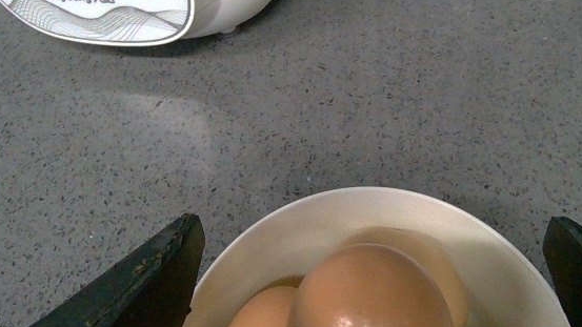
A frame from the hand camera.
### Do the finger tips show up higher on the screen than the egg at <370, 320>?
yes

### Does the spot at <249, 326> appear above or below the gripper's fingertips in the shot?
below

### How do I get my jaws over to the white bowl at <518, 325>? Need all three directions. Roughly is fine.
5cm right, 5cm down and 1cm forward

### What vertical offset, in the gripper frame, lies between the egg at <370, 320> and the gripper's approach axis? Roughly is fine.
1cm down

